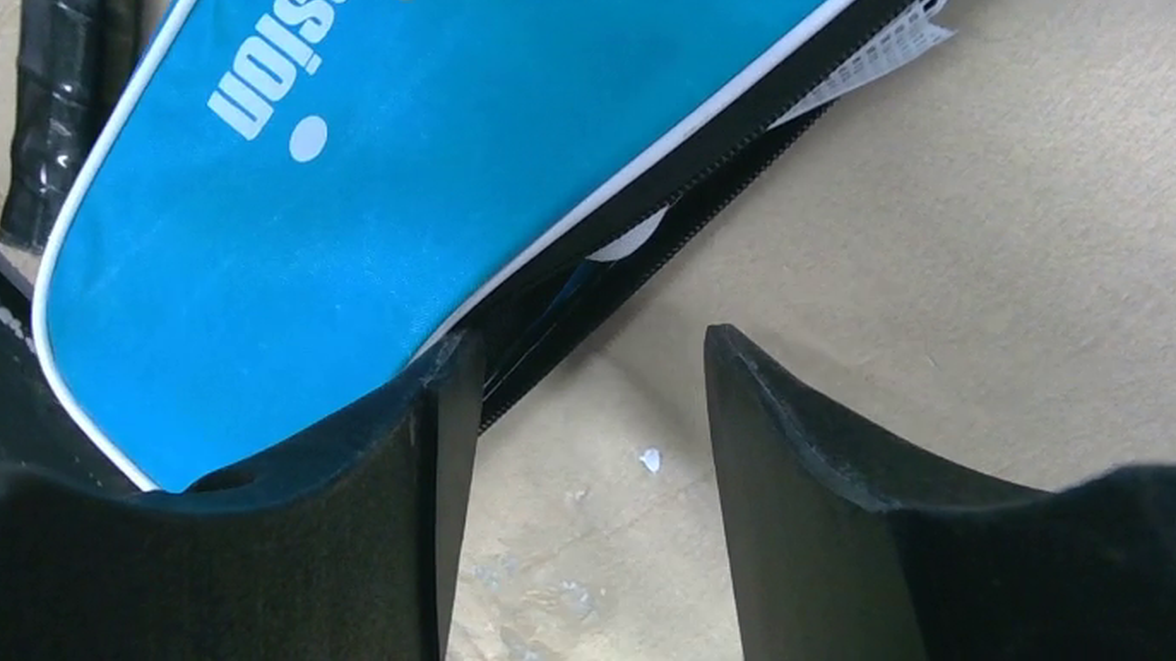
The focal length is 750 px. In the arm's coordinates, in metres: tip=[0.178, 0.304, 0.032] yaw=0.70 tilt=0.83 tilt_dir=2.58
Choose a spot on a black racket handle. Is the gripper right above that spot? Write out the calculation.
Black racket handle: pixel (74, 29)
Going straight down, the gripper lands at: (630, 315)
Error right in the picture ≈ -0.139 m
Error up in the picture ≈ 0.070 m
Picture right, in the arm's axes = (cos(yaw), sin(yaw)) = (cos(0.70), sin(0.70)) = (0.765, 0.644)
Picture up, in the arm's axes = (-sin(yaw), cos(yaw)) = (-0.644, 0.765)
Move = error right · picture right + error up · picture up = -0.139 · (0.765, 0.644) + 0.070 · (-0.644, 0.765) = (-0.151, -0.036) m
New position = tip + move = (0.178, 0.304) + (-0.151, -0.036) = (0.027, 0.268) m
Distance to move = √((-0.151)² + (-0.036)²) = 0.155 m
Lined up (within 0.02 m)? 0.155 ≥ 0.02, so no
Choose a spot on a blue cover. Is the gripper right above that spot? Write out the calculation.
Blue cover: pixel (377, 166)
Going straight down, the gripper lands at: (630, 315)
Error right in the picture ≈ -0.041 m
Error up in the picture ≈ 0.035 m
Picture right, in the arm's axes = (cos(yaw), sin(yaw)) = (cos(0.70), sin(0.70)) = (0.765, 0.644)
Picture up, in the arm's axes = (-sin(yaw), cos(yaw)) = (-0.644, 0.765)
Move = error right · picture right + error up · picture up = -0.041 · (0.765, 0.644) + 0.035 · (-0.644, 0.765) = (-0.054, 0.000) m
New position = tip + move = (0.178, 0.304) + (-0.054, 0.000) = (0.124, 0.304) m
Distance to move = √((-0.054)² + 0.000²) = 0.054 m
Lined up (within 0.02 m)? 0.054 ≥ 0.02, so no
